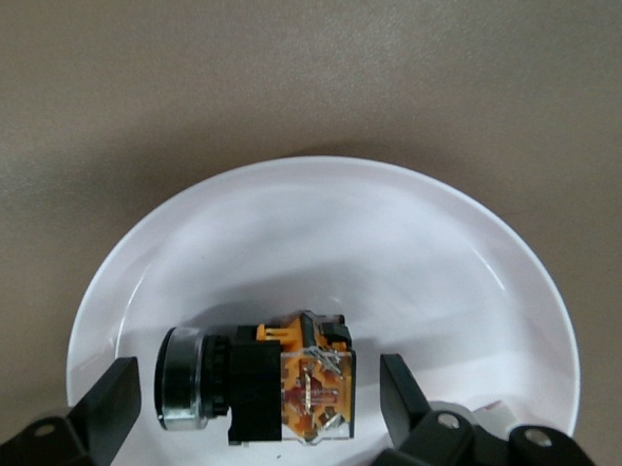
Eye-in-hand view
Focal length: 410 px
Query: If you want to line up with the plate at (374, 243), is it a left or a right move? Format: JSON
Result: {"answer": "right"}
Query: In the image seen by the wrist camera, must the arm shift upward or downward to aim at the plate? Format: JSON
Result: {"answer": "up"}
